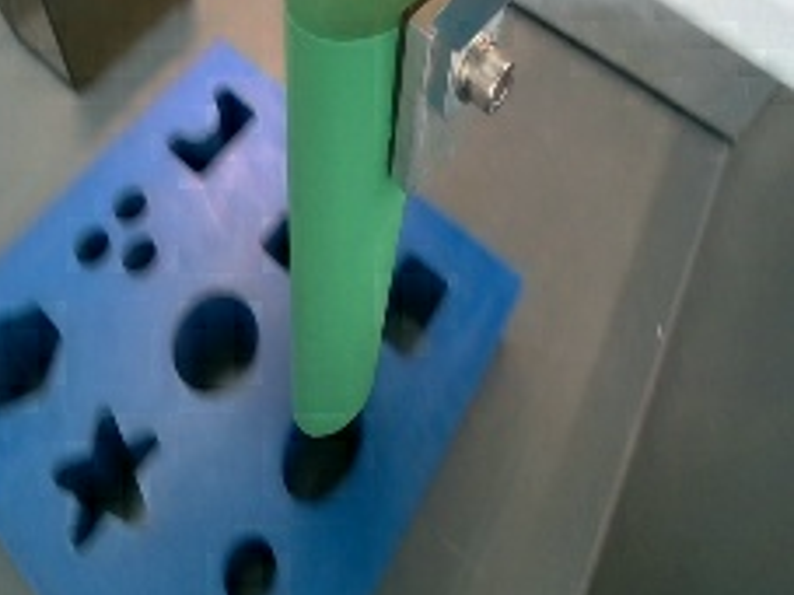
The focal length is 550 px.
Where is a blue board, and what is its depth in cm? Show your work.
Pixel: (110, 397)
Endpoints: (46, 217), (387, 559)
Size in pixels = √((387 - 46)² + (559 - 217)²) = 483 px
Physical size ≈ 22.3 cm
Depth = focal length × physical size / size in pixels = 550 × 22.3 / 483 = 25.4 cm
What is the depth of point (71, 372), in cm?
26.4
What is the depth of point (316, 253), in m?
0.157
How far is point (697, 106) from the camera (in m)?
0.414
